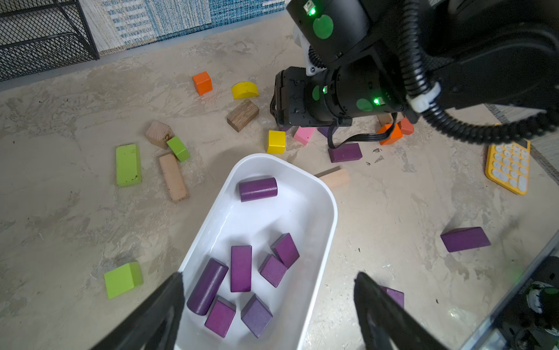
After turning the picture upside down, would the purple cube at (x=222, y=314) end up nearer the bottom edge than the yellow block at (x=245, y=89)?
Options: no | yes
no

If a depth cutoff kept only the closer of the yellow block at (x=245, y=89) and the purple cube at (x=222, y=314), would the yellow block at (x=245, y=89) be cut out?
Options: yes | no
yes

